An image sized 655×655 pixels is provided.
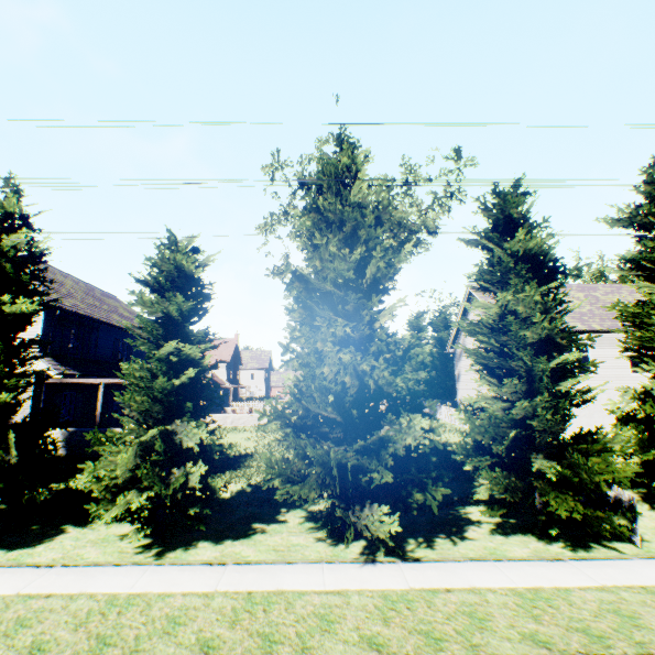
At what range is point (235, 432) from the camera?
23.0 meters

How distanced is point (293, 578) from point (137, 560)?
3893 mm

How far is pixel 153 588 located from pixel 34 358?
28.9ft

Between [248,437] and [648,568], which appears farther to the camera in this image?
[248,437]

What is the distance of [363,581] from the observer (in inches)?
299

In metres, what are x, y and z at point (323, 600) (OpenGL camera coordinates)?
(-0.09, -5.28, -6.90)

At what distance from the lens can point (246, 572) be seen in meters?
7.91

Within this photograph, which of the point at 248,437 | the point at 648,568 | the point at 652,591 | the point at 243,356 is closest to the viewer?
the point at 652,591

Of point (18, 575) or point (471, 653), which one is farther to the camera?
point (18, 575)

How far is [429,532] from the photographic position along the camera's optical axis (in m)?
10.5

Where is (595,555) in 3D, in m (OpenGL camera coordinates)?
(6.51, -5.55, -8.85)

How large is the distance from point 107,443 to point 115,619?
542 centimetres

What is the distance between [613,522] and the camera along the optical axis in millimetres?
8810

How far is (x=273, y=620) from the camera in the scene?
20.7 feet

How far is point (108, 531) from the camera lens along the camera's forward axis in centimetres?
1039

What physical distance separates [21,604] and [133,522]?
2523 mm

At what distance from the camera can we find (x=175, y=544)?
9561 mm

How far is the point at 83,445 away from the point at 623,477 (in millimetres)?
20269

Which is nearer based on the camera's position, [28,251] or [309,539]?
[309,539]

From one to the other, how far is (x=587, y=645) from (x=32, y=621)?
9.37 meters

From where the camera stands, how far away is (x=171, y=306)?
10.3 m

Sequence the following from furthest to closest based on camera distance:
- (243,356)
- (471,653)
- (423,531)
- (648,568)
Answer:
(243,356) → (423,531) → (648,568) → (471,653)

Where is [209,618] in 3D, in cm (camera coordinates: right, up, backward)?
(-212, -521, -634)
